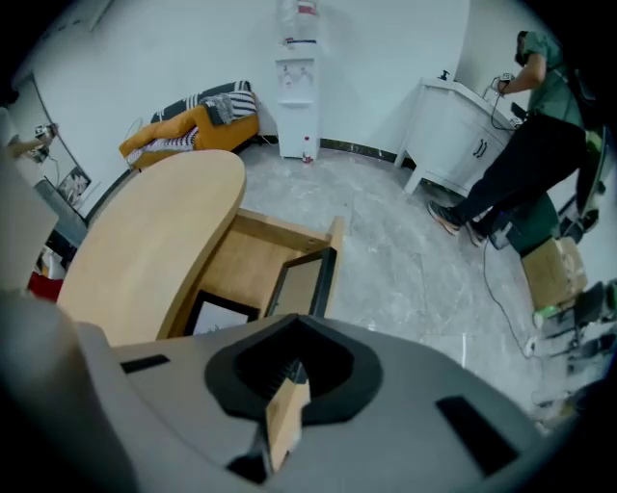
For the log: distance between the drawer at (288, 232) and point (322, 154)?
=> Just about 1247mm.
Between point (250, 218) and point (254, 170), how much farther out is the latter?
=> About 806mm further away.
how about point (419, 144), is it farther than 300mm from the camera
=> Yes.
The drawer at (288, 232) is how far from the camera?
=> Roughly 240mm.
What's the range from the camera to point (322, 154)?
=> 1172mm or so.
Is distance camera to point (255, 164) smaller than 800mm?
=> No.
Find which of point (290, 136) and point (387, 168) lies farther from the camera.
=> Point (387, 168) is farther.
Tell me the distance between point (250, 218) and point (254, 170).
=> roughly 1007mm
